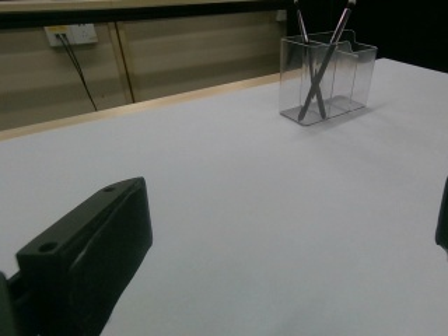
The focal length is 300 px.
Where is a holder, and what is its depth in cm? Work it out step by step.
Pixel: (340, 97)
Endpoints: (328, 32), (328, 118)
Apparent span = 118 - 32 = 86 px
Actual span ~ 12.1 cm
Depth = focal length * actual span / apparent span = 300 * 12.1 / 86 = 42.2 cm
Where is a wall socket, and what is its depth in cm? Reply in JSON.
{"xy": [80, 32], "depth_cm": 121.3}
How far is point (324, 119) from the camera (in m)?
0.410
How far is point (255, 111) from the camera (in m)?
0.438
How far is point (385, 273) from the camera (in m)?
0.205
